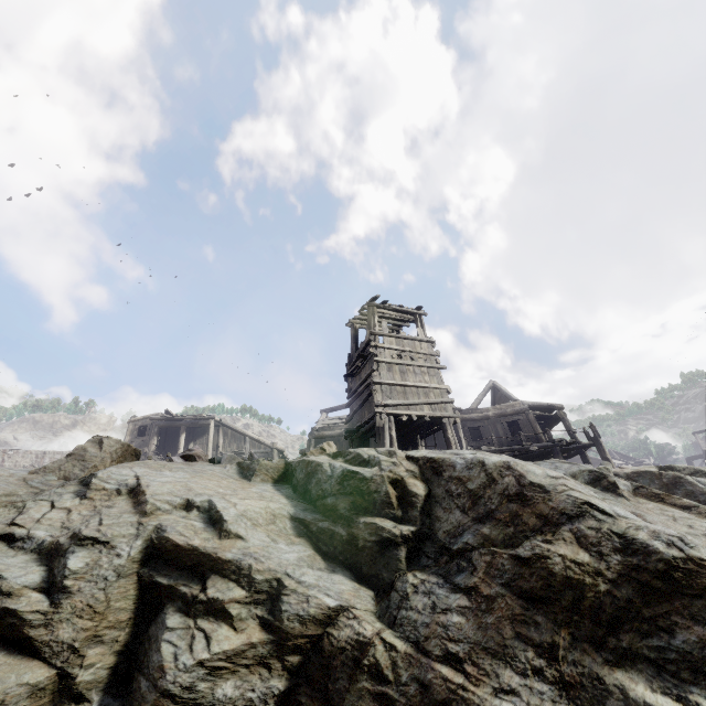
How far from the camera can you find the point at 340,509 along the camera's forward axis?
5156mm

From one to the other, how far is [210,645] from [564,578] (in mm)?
3561

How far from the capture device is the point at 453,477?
500 centimetres

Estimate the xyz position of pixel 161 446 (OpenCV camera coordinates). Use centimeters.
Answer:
(-1642, 800, 3028)

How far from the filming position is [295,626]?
12.3 ft

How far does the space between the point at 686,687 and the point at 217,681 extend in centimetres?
421

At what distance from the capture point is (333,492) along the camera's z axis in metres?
5.28

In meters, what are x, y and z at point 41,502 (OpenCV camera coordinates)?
(-4.13, 1.98, 4.68)

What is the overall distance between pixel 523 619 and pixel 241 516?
3.37 meters

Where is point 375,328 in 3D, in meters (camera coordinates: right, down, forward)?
(1.04, -1.14, 16.17)

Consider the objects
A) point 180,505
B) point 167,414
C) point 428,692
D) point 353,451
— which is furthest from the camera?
point 167,414

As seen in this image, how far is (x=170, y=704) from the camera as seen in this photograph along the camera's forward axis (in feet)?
10.3

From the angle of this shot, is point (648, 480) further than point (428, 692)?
Yes

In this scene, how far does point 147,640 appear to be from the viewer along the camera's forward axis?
3662mm

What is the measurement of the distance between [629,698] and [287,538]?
3.76 meters

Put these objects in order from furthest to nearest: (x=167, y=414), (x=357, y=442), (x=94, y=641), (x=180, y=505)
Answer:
(x=167, y=414) → (x=357, y=442) → (x=180, y=505) → (x=94, y=641)

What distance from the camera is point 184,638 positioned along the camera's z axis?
3521 mm

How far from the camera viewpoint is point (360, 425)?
15094 millimetres

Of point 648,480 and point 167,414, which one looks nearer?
point 648,480

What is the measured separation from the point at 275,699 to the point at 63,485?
403 centimetres

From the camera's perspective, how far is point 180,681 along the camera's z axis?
3.22m

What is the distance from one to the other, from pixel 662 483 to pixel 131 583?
11.8 meters

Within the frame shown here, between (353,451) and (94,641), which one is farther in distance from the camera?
(353,451)
